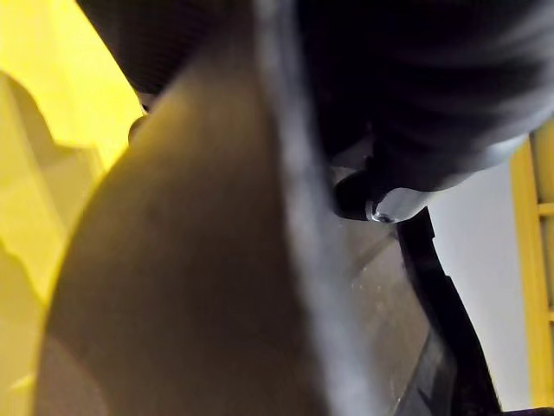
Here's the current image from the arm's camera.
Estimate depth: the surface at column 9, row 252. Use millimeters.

Around 114 mm.

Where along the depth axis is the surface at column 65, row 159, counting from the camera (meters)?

Around 0.137 m.

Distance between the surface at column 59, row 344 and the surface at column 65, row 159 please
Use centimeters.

Around 9.1 cm.

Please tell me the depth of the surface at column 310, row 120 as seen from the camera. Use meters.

Around 0.080 m.

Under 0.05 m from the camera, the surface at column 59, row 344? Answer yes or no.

No.

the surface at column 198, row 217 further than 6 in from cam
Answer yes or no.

No.

